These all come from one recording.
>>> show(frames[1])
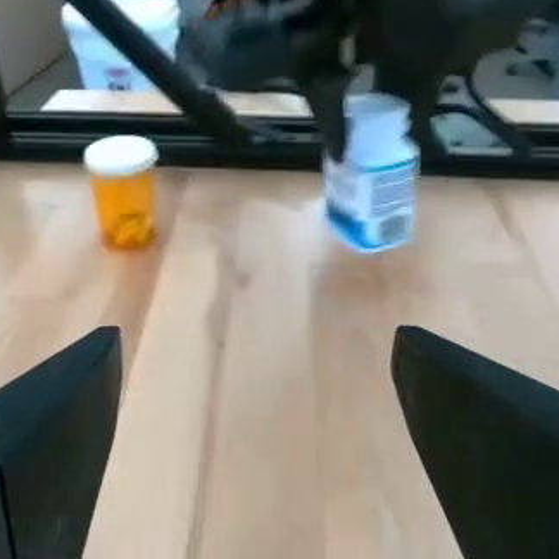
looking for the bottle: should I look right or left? Right
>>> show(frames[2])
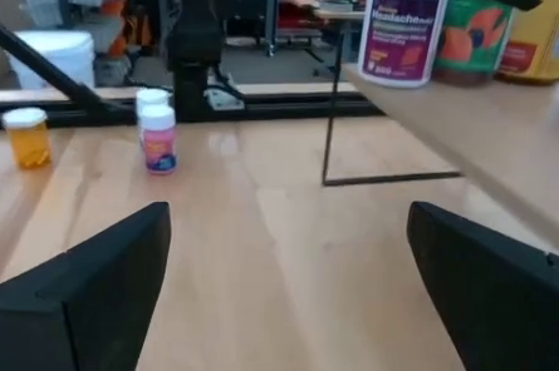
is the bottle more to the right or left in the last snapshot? Left
